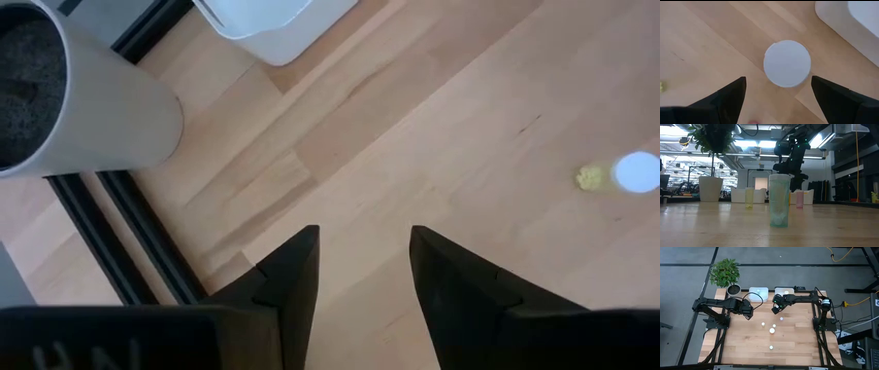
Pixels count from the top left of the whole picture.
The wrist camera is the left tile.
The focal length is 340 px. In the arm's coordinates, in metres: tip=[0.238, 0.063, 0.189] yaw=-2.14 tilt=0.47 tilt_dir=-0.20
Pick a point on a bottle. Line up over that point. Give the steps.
Bottle: pixel (636, 170)
Spot straight below the gripper: (383, 227)
Gap right in the picture ~ 0.165 m
Gap up in the picture ~ 0.039 m
Picture right, in the arm's axes = (cos(yaw), sin(yaw)) = (cos(-2.14), sin(-2.14)) = (-0.539, -0.842)
Picture up, in the arm's axes = (-sin(yaw), cos(yaw)) = (0.842, -0.539)
Move = gap right * picture right + gap up * picture up = 0.165 * (-0.539, -0.842) + 0.039 * (0.842, -0.539) = (-0.056, -0.160) m
New position = tip + move = (0.238, 0.063) + (-0.056, -0.160) = (0.182, -0.097) m
Length of the move = sqrt((-0.056)**2 + (-0.160)**2) = 0.170 m
Lined up already (within 0.02 m)? 0.170 >= 0.02, so no
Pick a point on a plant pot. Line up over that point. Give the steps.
Plant pot: pixel (77, 98)
Spot straight below the gripper: (383, 227)
Gap right in the picture ~ -0.201 m
Gap up in the picture ~ 0.091 m
Picture right, in the arm's axes = (cos(yaw), sin(yaw)) = (cos(-2.14), sin(-2.14)) = (-0.539, -0.842)
Picture up, in the arm's axes = (-sin(yaw), cos(yaw)) = (0.842, -0.539)
Move = gap right * picture right + gap up * picture up = -0.201 * (-0.539, -0.842) + 0.091 * (0.842, -0.539) = (0.185, 0.120) m
New position = tip + move = (0.238, 0.063) + (0.185, 0.120) = (0.423, 0.183) m
Length of the move = sqrt(0.185**2 + 0.120**2) = 0.221 m
Lined up already (within 0.02 m)? 0.221 >= 0.02, so no
